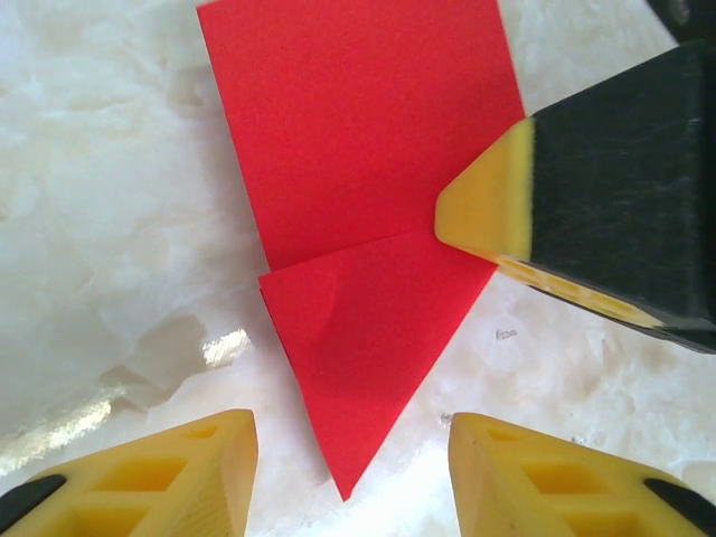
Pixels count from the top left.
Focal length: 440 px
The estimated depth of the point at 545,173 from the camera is 9.0 centimetres.
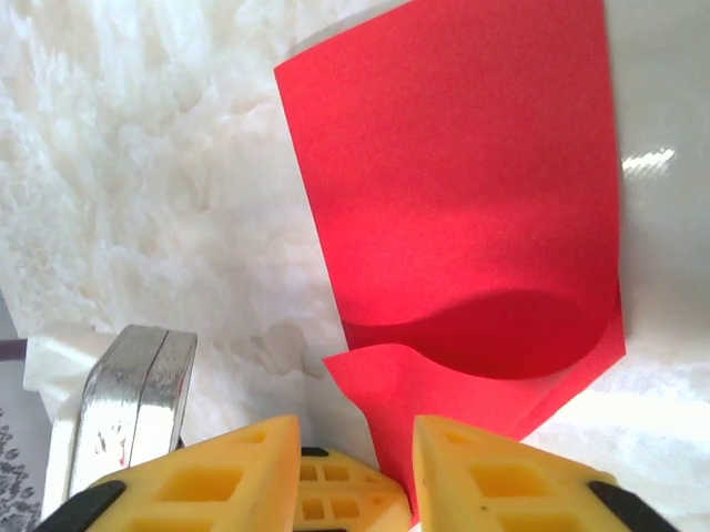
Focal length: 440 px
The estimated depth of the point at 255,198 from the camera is 17.8 centimetres.
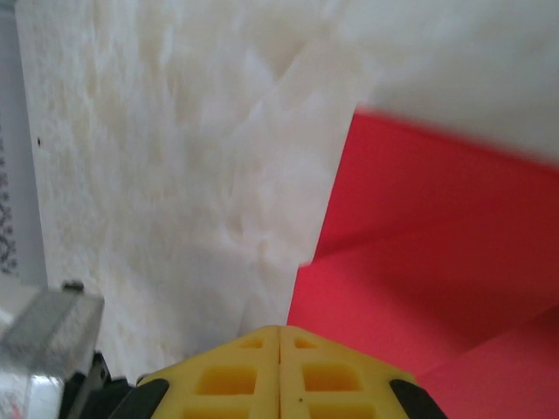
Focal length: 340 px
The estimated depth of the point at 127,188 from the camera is 27.9 centimetres.
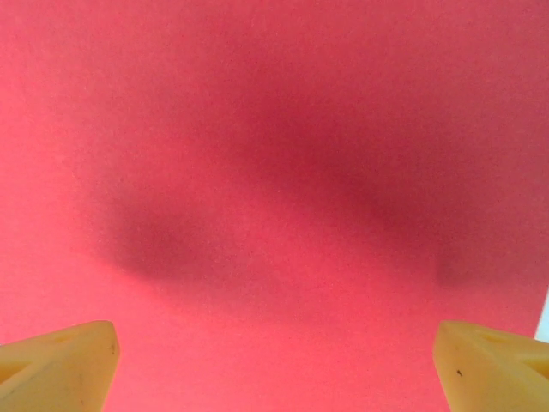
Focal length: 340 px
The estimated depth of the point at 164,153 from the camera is 9.2 centimetres.
